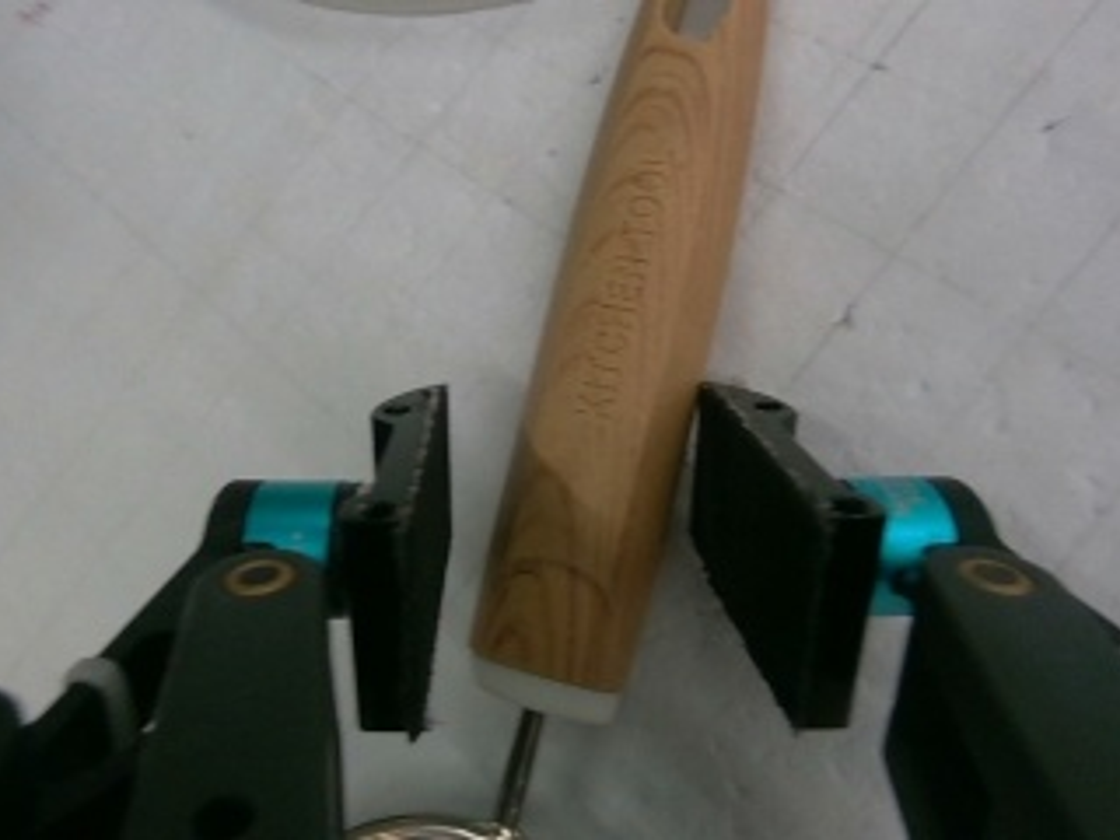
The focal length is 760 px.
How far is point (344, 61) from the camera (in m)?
0.148
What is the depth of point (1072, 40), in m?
0.105
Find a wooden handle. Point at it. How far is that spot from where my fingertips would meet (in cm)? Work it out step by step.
Where the fingertips would meet: at (556, 463), depth ≈ 11.2 cm
Wooden handle: at (628, 337), depth ≈ 10.6 cm
Forward = object depth − fingertip depth = 10.6 − 11.2 = -0.6 cm
Right of the fingertips ≈ 0.9 cm
Down from the fingertips ≈ -1.8 cm
Distance = √(forward² + right² + down²) = √((-0.6)² + 0.9² + (-1.8)²) = 2.1 cm
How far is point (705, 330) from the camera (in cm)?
10.9
